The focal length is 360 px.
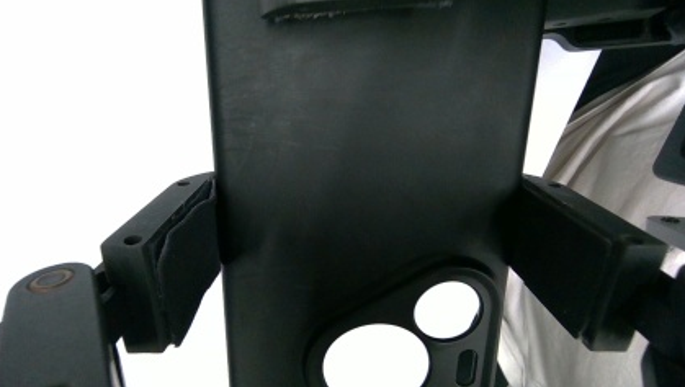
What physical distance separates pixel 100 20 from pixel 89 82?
0.03m

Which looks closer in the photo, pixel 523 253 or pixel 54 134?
pixel 523 253

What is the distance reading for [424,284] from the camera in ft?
0.29

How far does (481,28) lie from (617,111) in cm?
26.7

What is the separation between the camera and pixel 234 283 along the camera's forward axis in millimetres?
90

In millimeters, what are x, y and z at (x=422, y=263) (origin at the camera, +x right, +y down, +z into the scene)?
(20, 17, 88)

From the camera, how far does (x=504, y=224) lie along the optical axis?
0.09 metres

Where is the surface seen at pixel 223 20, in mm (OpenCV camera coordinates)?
(-25, -36, 73)

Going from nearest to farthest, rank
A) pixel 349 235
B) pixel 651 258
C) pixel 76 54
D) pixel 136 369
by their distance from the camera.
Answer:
pixel 651 258 → pixel 349 235 → pixel 76 54 → pixel 136 369

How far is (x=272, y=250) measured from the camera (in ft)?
0.28

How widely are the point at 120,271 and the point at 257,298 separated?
0.111ft

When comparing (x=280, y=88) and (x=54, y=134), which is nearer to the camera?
(x=280, y=88)

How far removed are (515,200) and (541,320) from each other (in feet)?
0.89

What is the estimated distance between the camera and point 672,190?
0.726 ft

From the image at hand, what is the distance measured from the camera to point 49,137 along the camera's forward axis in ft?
0.57

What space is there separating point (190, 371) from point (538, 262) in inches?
8.46

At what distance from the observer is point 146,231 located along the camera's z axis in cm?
6.7

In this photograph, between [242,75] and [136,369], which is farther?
[136,369]

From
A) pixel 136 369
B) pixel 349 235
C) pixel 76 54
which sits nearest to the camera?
pixel 349 235

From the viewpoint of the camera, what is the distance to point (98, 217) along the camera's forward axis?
0.19 m

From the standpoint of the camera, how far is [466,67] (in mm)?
77

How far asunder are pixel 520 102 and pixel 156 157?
0.17 meters

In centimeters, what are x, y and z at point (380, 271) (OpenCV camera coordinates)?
(0.9, 1.9, 8.8)
